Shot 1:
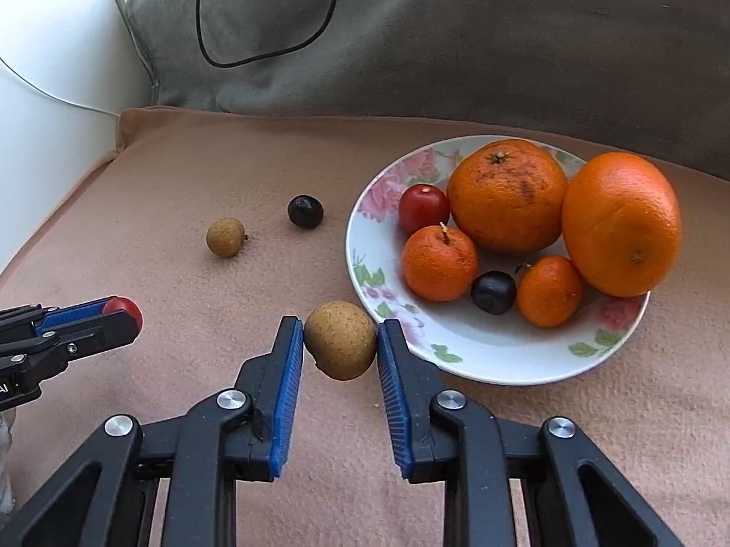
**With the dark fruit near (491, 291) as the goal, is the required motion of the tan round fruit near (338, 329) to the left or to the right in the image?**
Right

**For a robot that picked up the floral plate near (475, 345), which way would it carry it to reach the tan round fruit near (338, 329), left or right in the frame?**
Left

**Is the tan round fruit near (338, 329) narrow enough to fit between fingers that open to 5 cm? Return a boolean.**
True

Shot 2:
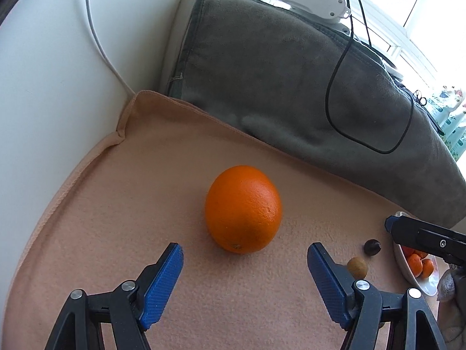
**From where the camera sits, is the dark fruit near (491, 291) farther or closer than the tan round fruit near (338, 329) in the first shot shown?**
Farther

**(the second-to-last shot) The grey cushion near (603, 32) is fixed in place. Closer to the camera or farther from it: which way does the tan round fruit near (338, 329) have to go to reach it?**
Farther

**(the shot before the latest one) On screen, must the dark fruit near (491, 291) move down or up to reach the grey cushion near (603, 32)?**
Up

